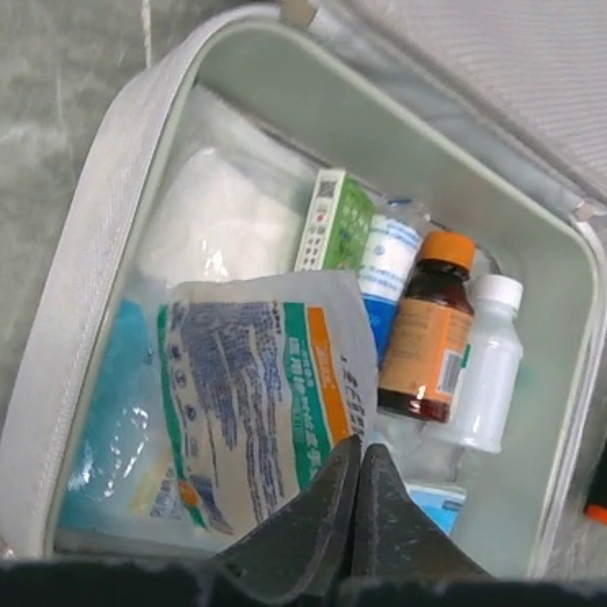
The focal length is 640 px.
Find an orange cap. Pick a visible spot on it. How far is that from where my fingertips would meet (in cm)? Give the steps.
Where the fingertips would meet: at (365, 453), depth ~ 14.9 cm
Orange cap: at (445, 246), depth ~ 33.9 cm
Ahead = object depth - fingertip depth = 33.9 - 14.9 = 19.0 cm
Right of the fingertips ~ 3.5 cm
Down from the fingertips ~ -8.7 cm
Distance = sqrt(ahead**2 + right**2 + down**2) = sqrt(19.0**2 + 3.5**2 + (-8.7)**2) = 21.2 cm
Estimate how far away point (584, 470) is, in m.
0.51
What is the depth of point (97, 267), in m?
0.20
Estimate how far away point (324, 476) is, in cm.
11.6
